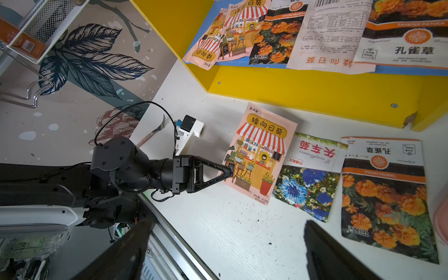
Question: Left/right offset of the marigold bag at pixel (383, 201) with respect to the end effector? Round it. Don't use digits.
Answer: right twenty-six centimetres

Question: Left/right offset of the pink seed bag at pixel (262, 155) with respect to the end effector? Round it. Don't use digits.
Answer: right eight centimetres

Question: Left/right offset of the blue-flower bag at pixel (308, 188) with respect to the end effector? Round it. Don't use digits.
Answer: right seventeen centimetres

